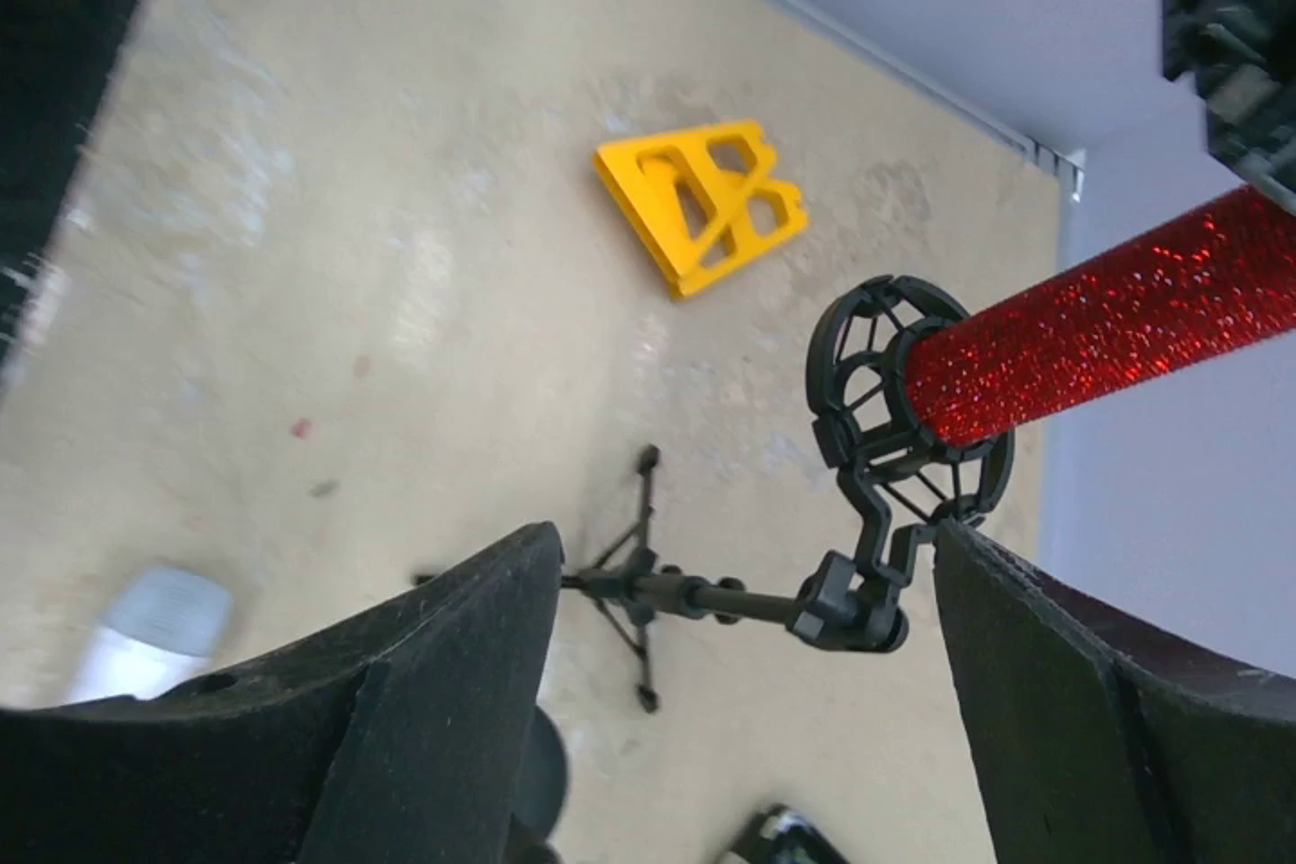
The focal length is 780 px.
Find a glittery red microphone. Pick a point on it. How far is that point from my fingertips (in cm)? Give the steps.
Where the fingertips would meet: pixel (738, 581), depth ≈ 14.8 cm
Glittery red microphone: pixel (1235, 274), depth ≈ 18.8 cm
Ahead = object depth − fingertip depth = 18.8 − 14.8 = 4.0 cm
Right of the fingertips ≈ 12.0 cm
Down from the fingertips ≈ -6.7 cm
Total distance = √(ahead² + right² + down²) = √(4.0² + 12.0² + (-6.7)²) = 14.3 cm
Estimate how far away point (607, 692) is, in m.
0.488
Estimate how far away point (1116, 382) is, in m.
0.223
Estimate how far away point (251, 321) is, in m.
0.412
